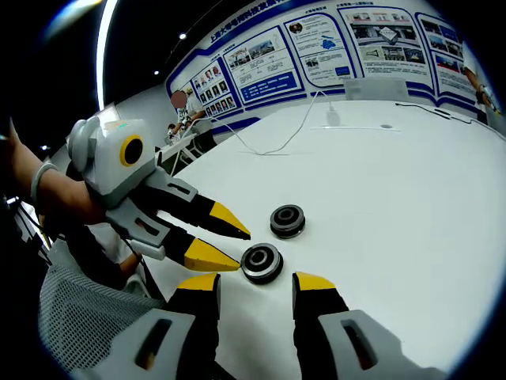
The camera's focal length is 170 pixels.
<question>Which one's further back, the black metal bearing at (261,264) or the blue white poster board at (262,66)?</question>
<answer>the blue white poster board</answer>
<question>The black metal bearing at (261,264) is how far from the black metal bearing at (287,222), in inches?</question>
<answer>2.4 inches</answer>
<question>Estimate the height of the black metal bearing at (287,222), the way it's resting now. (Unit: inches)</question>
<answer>0.8 inches</answer>
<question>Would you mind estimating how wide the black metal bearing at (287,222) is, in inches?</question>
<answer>1.6 inches</answer>
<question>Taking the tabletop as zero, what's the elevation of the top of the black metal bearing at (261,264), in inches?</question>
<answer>0.9 inches</answer>
